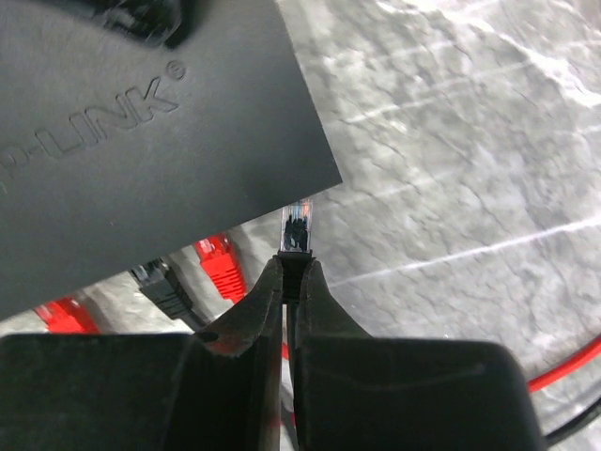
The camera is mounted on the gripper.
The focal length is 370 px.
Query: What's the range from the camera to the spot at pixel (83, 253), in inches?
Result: Its depth is about 5.1in.
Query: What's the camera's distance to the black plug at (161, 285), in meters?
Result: Depth: 0.150m.
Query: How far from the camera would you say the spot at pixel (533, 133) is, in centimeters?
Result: Around 15.6cm.
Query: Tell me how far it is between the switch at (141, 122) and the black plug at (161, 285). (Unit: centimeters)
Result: It comes to 6.7cm.
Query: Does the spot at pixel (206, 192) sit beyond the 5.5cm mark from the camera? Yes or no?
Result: Yes.
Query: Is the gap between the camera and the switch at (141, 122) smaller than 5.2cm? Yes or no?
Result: No.
